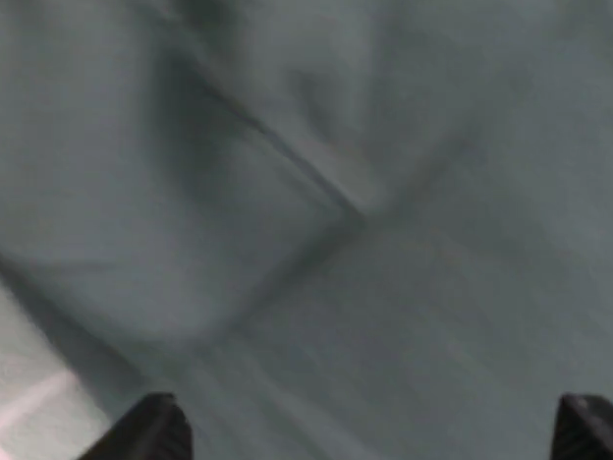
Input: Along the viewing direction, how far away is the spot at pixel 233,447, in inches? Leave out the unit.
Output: 8.3
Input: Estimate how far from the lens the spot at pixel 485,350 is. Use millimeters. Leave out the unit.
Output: 213
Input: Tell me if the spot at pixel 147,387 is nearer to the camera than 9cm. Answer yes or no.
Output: no
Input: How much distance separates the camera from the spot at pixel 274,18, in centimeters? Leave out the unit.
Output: 19.8
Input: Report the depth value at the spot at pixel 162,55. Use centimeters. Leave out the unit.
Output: 19.7
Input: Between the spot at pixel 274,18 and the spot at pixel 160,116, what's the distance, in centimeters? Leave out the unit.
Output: 3.3
